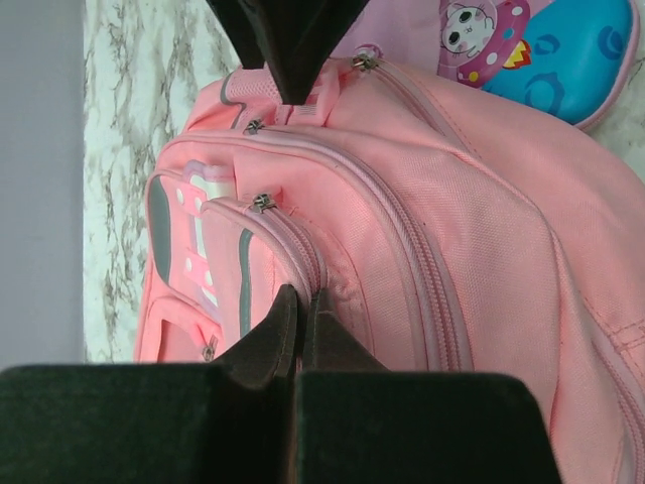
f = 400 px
Prompt: How much farther off is point x=20, y=319 than point x=559, y=337?
Response: 40.2 cm

Prompt: Where along the depth axis is point x=619, y=186, counting from the camera?
Response: 18.6 cm

Prompt: does point x=170, y=97 sit closer to the lens than point x=49, y=316 does
True or false?
Response: true

Prompt: Is point x=289, y=365 or is point x=195, y=388 the farther one from the camera?
Response: point x=289, y=365

